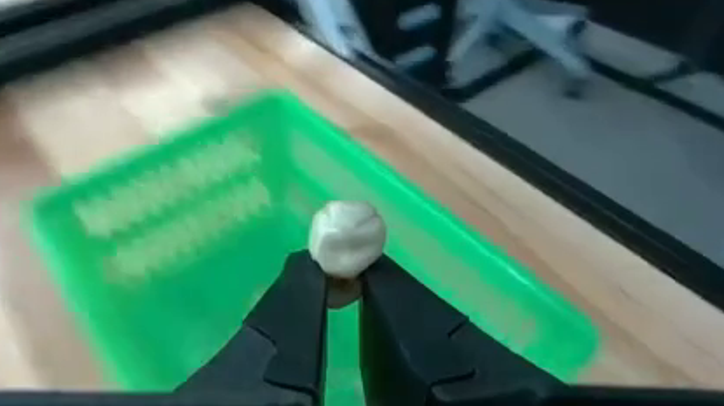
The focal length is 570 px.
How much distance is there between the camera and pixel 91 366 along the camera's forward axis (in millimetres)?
204

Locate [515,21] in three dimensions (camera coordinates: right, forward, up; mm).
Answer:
(510, 1961, 612)

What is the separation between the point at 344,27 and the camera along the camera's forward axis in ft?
1.204

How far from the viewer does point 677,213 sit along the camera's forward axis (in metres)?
1.526

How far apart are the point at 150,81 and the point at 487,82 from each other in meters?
1.692

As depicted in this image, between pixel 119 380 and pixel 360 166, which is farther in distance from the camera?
pixel 360 166

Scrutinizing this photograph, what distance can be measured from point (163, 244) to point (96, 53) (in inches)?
7.70

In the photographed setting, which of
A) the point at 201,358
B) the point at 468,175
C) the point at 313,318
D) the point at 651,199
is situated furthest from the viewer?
the point at 651,199

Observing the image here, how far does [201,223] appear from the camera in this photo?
23.5 cm

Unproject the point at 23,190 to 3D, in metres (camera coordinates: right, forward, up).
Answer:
(-0.170, 0.265, 0.006)

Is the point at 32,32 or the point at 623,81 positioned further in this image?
the point at 623,81

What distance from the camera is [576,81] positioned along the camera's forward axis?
1.932 m

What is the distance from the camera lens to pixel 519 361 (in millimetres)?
68

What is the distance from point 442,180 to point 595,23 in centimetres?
200.6

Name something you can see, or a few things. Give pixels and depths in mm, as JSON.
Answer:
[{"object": "green basket", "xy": [426, 243], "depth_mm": 199}, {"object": "pale whitish trinket", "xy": [348, 236], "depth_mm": 98}]

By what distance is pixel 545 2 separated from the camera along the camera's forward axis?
203.1 centimetres

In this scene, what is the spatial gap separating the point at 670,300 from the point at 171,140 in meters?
0.208

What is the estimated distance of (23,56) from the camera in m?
0.322
